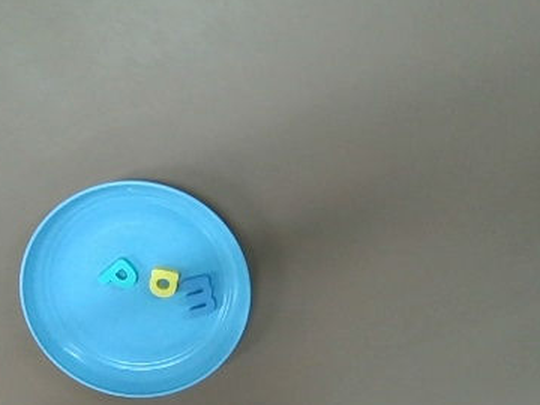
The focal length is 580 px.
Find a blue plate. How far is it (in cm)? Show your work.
Location: (123, 339)
Edges: (20, 289), (249, 289)
Span in the image = 249 - 20 = 229 px
Real span ≈ 19.7 cm
Depth = focal length · real span / span in the image = 580 · 19.7 / 229 = 49.9 cm
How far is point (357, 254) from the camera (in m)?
0.511
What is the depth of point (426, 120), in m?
0.477
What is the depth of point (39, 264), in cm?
50.3
